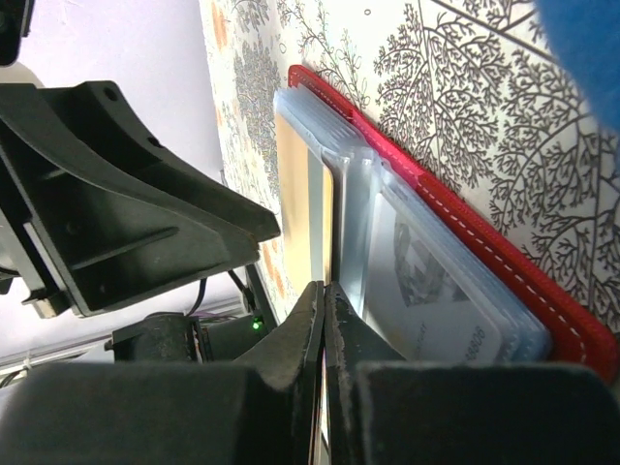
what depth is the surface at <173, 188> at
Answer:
Close to 8.1in.
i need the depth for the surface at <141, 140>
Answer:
It's roughly 8.3in from the lens.
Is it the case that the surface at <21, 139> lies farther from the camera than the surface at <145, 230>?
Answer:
no
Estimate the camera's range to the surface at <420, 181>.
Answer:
Depth: 4.1in.
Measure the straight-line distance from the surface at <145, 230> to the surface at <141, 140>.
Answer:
Around 2.1in, point to point.
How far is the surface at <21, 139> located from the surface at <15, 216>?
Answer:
The distance is about 1.6in.
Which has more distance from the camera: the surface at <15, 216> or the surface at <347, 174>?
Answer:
The surface at <15, 216> is the farther one.
